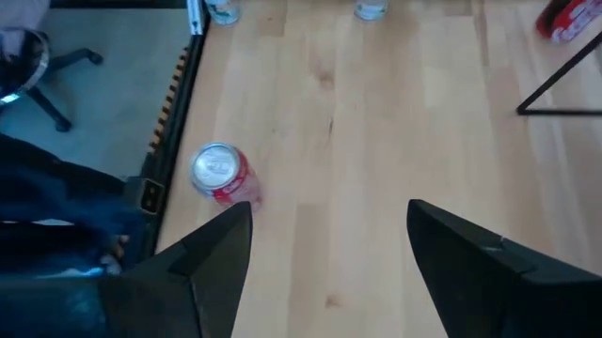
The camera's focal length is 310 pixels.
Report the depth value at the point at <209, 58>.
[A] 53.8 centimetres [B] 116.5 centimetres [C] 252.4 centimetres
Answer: [A] 53.8 centimetres
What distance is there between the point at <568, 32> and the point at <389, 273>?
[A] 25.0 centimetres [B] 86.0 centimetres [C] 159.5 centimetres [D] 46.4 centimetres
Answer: [D] 46.4 centimetres
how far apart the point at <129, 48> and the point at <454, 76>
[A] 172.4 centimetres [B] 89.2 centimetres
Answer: [A] 172.4 centimetres
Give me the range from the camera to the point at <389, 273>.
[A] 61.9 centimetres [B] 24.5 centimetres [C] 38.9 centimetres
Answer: [C] 38.9 centimetres
